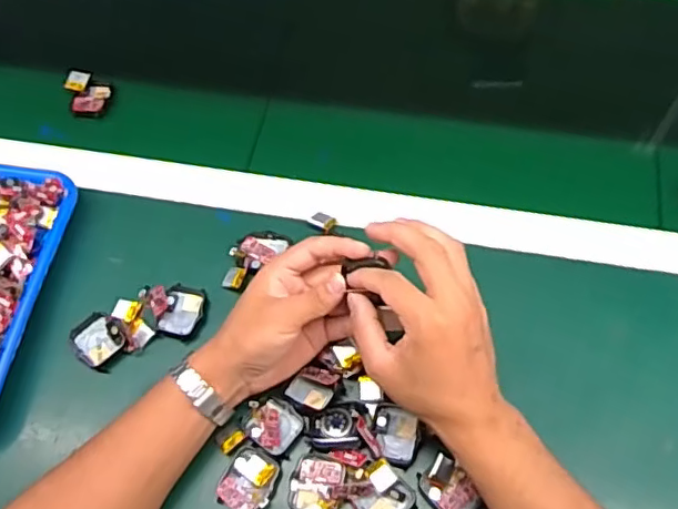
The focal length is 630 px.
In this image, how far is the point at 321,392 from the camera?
48.9cm

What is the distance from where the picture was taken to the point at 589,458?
1.524 feet

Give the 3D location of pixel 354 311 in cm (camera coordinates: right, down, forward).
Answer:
(1.1, 3.9, 43.5)

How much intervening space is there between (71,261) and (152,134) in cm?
15.3

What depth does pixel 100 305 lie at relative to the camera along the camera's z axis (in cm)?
53.3

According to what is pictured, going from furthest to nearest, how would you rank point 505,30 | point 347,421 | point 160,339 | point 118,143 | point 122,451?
point 505,30 > point 118,143 > point 160,339 > point 347,421 > point 122,451

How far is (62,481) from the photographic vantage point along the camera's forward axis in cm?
41.6

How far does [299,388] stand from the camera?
0.492m

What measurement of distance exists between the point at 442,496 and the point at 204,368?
19.1cm

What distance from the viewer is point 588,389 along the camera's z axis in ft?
1.621

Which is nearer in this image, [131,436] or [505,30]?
[131,436]

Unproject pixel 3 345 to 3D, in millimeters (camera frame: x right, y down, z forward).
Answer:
(-265, 72, 494)

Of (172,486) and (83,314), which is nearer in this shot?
(172,486)

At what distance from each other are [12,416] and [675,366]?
52.2 cm

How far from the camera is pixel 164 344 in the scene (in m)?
0.518

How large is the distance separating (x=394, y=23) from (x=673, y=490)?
2.886 feet

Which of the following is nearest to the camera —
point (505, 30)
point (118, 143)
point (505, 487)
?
point (505, 487)

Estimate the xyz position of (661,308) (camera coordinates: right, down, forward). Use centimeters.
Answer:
(26.2, 4.4, 51.3)

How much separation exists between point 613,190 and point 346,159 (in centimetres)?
25.0

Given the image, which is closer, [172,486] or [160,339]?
[172,486]

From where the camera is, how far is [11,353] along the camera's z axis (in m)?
0.495

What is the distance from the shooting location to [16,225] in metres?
0.545

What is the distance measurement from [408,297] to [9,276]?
338mm
